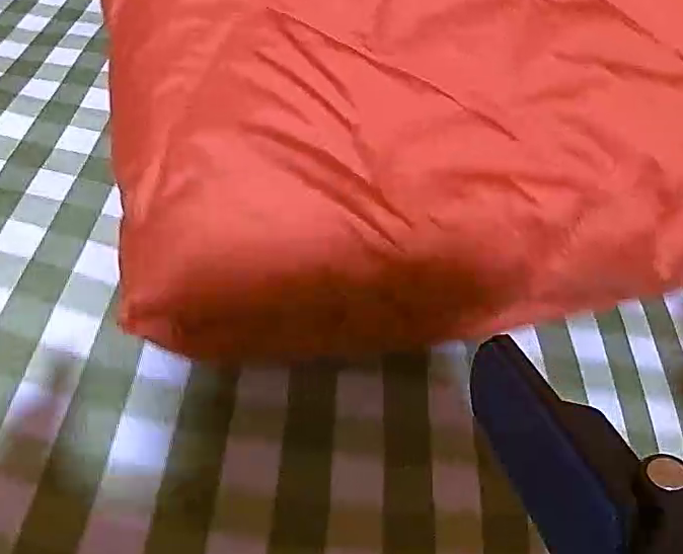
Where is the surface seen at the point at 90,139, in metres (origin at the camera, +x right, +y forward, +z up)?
(-0.096, 0.224, 0.052)

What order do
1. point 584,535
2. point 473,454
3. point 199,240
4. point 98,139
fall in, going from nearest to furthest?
point 584,535 → point 199,240 → point 473,454 → point 98,139

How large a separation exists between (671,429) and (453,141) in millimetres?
133

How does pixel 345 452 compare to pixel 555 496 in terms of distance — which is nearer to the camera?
pixel 555 496

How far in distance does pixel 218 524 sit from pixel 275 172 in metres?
0.086

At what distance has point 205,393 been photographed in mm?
167

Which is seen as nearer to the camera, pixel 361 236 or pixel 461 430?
pixel 361 236

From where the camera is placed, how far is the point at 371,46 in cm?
16.0

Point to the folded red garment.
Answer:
(400, 61)

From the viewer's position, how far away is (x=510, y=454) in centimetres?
10.1

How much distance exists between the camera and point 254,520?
147mm

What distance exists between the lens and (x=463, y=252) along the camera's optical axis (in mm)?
153

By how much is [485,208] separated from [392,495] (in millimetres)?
78

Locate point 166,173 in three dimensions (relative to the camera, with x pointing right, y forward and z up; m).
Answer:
(-0.041, 0.142, 0.024)

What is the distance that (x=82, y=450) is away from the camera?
0.476 feet

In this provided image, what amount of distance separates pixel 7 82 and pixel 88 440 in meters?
0.172

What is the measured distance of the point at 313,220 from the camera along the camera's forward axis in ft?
0.464

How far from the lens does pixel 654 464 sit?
0.078 m
